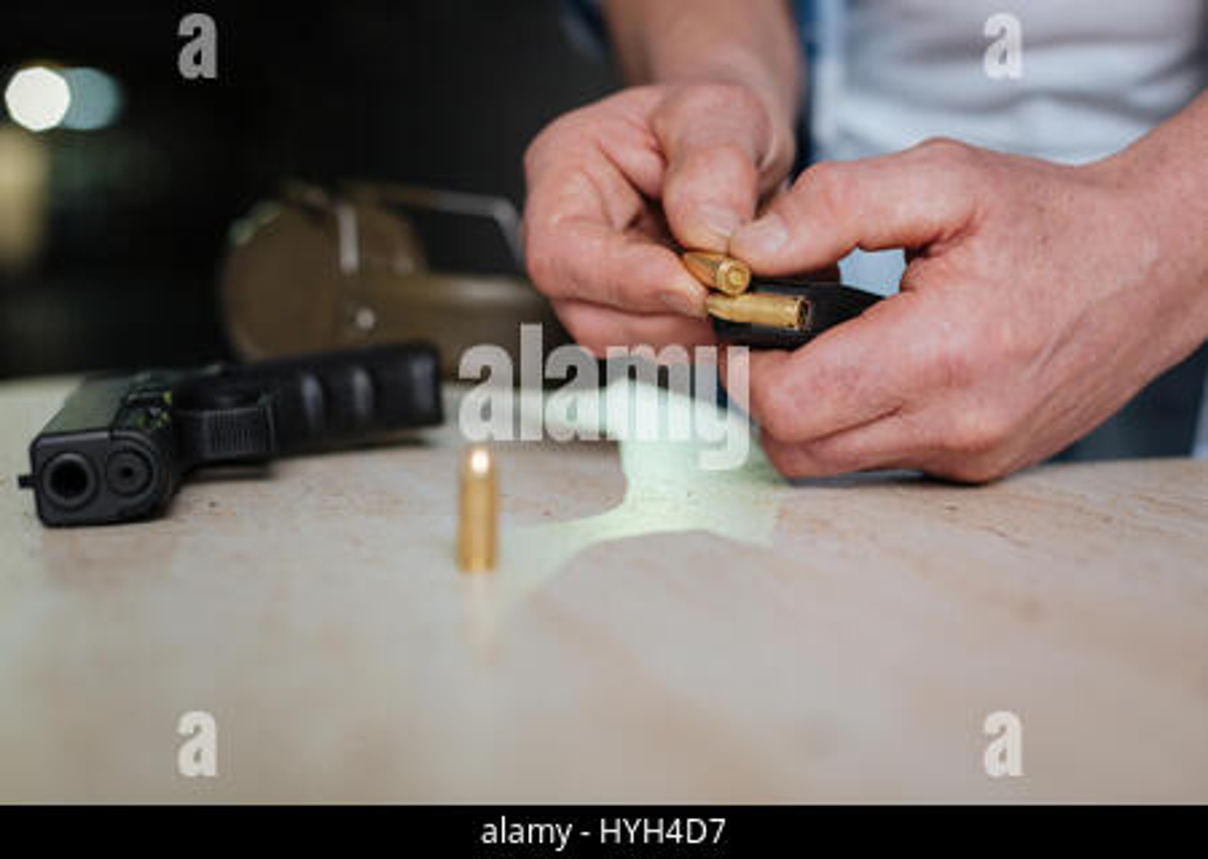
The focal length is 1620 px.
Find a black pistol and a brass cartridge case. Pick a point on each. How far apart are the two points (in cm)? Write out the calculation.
Black pistol: pixel (218, 425), depth: about 46.2 cm
Brass cartridge case: pixel (479, 511), depth: about 38.1 cm
Offset in the image plane: about 8.3 cm
Depth offset = 46.2 - 38.1 = 8.1 cm
Total distance = sqrt(offset in the image plane^2 + depth offset^2) = sqrt(8.3^2 + 8.1^2) = 11.6 cm
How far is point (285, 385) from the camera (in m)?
0.503
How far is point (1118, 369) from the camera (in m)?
0.466
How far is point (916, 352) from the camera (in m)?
0.435
